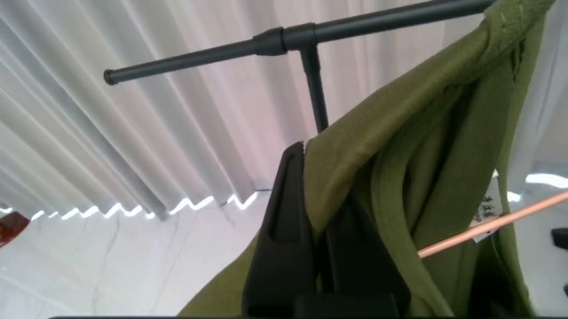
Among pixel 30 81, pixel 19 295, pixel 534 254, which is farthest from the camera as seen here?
pixel 19 295

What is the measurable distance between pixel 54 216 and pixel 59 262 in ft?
1.839

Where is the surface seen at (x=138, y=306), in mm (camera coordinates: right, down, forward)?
(-718, 723, 1427)

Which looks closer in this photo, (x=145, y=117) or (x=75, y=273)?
(x=145, y=117)

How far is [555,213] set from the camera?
1.191 m

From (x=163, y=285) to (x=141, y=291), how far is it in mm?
126

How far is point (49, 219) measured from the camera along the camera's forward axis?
2178 mm

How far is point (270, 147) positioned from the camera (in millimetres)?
1492

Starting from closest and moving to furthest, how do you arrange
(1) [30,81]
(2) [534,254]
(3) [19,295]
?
(2) [534,254]
(1) [30,81]
(3) [19,295]

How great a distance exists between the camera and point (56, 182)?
74.72 inches

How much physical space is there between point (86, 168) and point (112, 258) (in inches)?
22.21

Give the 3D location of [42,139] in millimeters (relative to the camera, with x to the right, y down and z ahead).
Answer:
(-1351, -129, 1602)

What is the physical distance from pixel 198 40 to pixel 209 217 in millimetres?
1040

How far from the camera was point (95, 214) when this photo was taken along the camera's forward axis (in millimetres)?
2060

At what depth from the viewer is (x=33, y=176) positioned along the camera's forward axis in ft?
6.167

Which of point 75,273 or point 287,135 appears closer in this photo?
point 287,135

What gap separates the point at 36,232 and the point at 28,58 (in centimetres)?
146.8

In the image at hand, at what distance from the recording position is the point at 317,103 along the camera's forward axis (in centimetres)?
46.2

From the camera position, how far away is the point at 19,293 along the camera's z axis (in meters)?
1.681

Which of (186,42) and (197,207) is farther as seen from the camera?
(197,207)

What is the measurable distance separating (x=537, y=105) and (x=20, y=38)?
2045 millimetres

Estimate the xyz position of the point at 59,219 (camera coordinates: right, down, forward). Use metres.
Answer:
(-1.670, 0.431, 2.143)

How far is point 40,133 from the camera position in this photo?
156.8 centimetres
